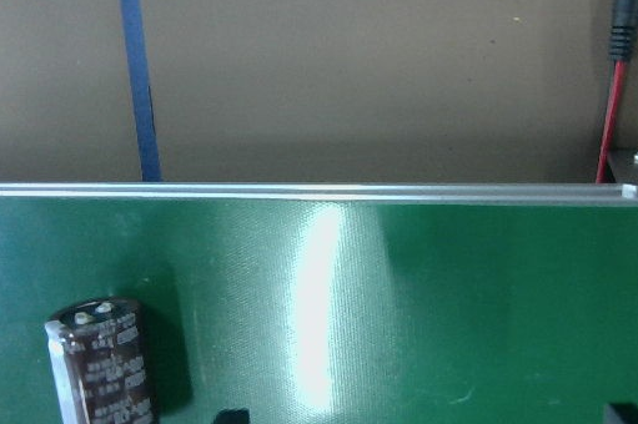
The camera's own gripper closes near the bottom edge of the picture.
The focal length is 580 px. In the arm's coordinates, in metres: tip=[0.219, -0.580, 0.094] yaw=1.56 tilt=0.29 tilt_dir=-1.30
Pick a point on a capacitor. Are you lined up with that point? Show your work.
Capacitor: pixel (104, 383)
Spot straight below the gripper: (440, 377)
Gap right in the image ≈ -0.109 m
Gap up in the image ≈ -0.004 m
Image right, in the arm's axes = (cos(yaw), sin(yaw)) = (cos(1.56), sin(1.56)) = (0.011, 1.000)
Image up, in the arm's axes = (-sin(yaw), cos(yaw)) = (-1.000, 0.011)
Move = gap right × image right + gap up × image up = -0.109 × (0.011, 1.000) + (-0.004) × (-1.000, 0.011) = (0.003, -0.109) m
Target = tip + move = (0.219, -0.580) + (0.003, -0.109) = (0.222, -0.689) m
Distance to move = √(0.003² + (-0.109)²) = 0.109 m
Lined up (within 0.02 m)? 0.109 ≥ 0.02, so no
